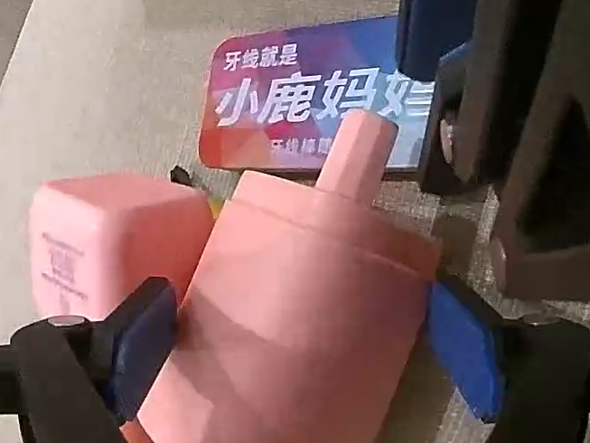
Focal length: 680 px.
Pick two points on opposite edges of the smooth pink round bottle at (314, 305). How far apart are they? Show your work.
Actual size ≈ 4.9 cm
Edge pixels: (200, 260), (412, 345)
Size in the image = sqrt((412 - 200)^2 + (345 - 260)^2) = 228 px
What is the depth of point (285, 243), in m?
0.134
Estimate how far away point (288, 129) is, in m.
0.173
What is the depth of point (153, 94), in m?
0.244
